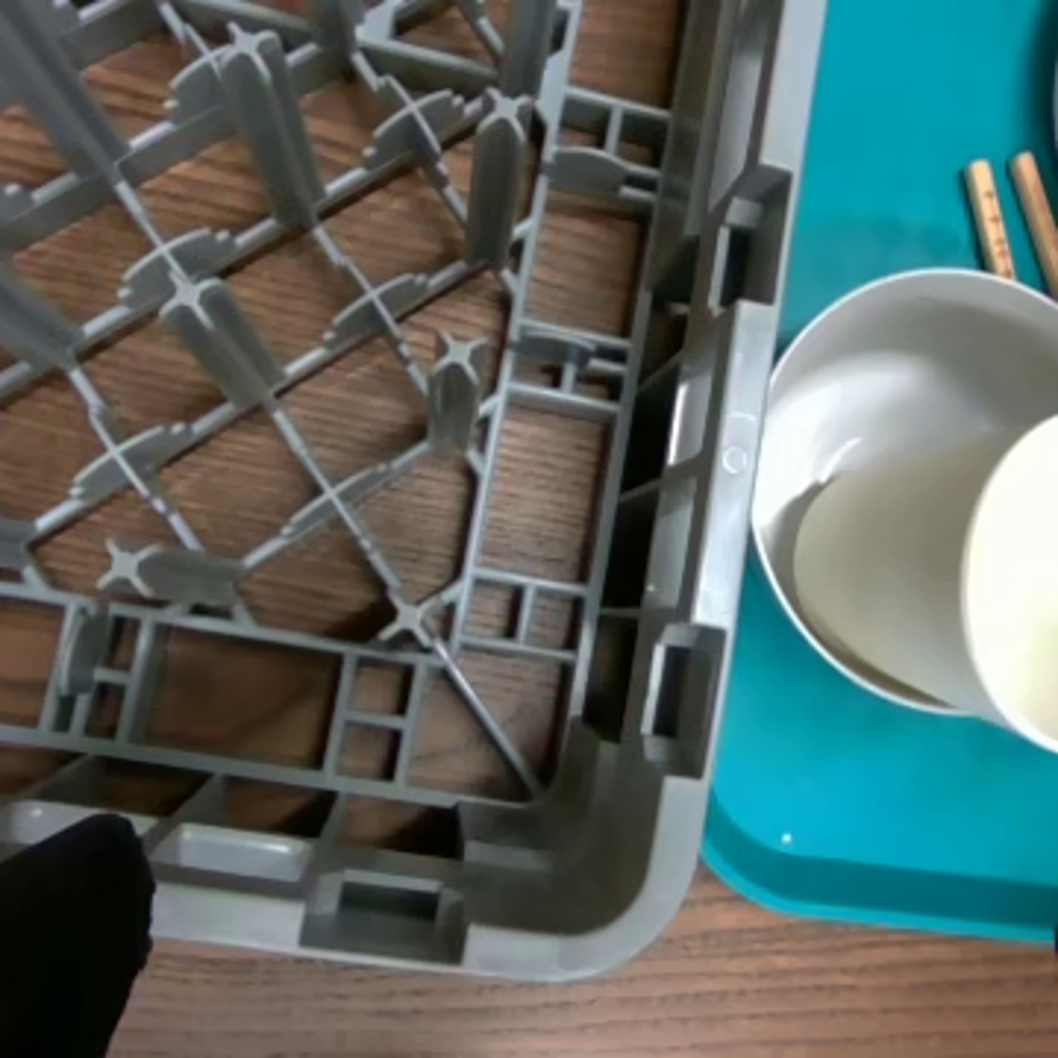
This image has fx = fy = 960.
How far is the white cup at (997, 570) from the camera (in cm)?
21.0
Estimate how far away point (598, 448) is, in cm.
28.2
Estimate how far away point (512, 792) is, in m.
0.267
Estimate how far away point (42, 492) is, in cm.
25.6
